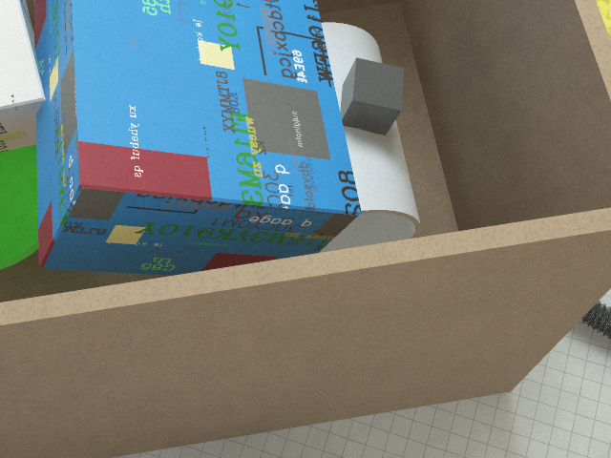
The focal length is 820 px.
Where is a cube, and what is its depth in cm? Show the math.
Pixel: (371, 96)
Edges: (364, 129), (379, 63)
Size in the image = √((379 − 364)² + (129 − 63)²) = 68 px
Real size ≈ 3.3 cm
Depth = focal length × real size / size in the image = 820 × 3.3 / 68 = 39.8 cm
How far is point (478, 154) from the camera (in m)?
0.396
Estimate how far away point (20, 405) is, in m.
0.298
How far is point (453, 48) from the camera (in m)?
0.411
